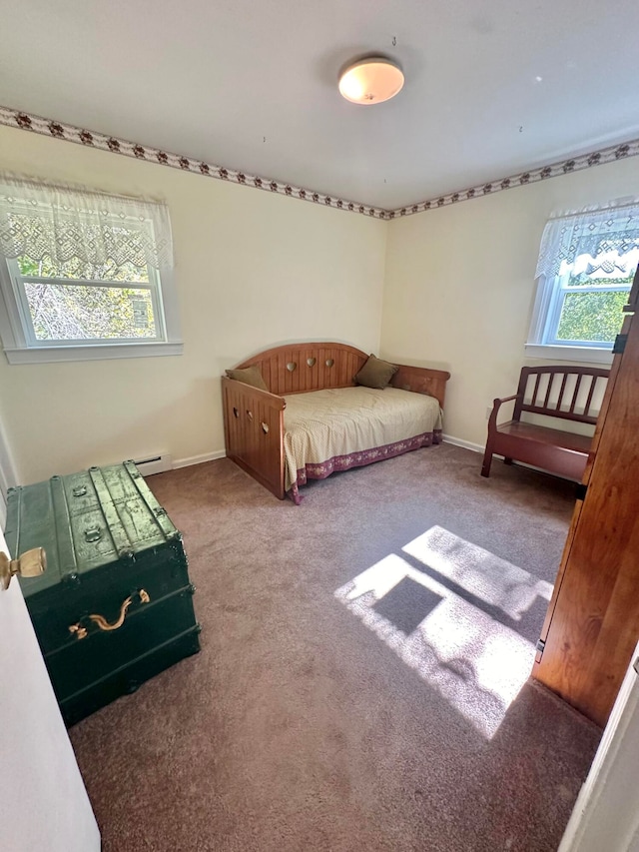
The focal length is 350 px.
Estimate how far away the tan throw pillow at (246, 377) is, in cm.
305.4
